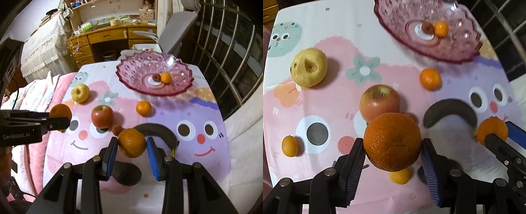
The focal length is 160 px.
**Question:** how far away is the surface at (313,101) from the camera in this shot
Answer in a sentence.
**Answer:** It's roughly 262 mm from the lens.

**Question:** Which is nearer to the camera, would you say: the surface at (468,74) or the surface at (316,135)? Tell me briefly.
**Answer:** Closer: the surface at (316,135)

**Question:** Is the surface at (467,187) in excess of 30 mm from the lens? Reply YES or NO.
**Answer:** YES

